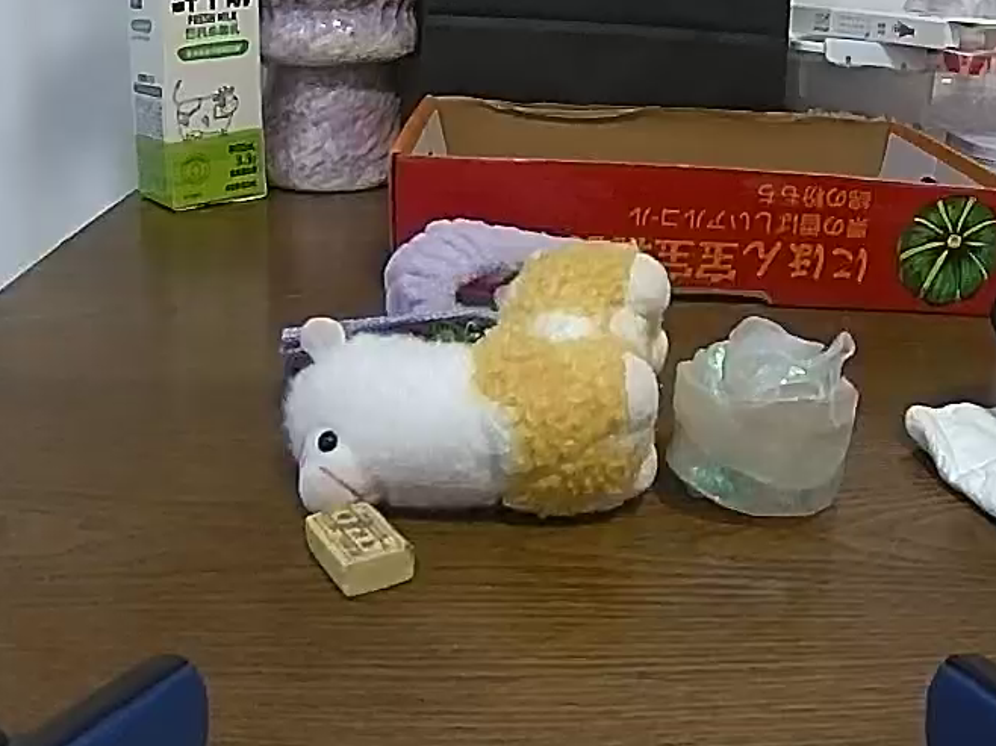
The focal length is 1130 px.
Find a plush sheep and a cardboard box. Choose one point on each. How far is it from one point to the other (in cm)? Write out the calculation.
Plush sheep: at (527, 419), depth ≈ 33.0 cm
Cardboard box: at (754, 208), depth ≈ 55.3 cm
Gap across the image ≈ 14.4 cm
Depth gap = 55.3 - 33.0 = 22.3 cm
Straight-line distance = √(gap across the image² + depth gap²) = √(14.4² + 22.3²) = 26.5 cm
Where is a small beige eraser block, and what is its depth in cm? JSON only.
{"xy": [359, 550], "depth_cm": 31.2}
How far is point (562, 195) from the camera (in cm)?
54.8
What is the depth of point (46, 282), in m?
0.58
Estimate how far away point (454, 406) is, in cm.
33.4
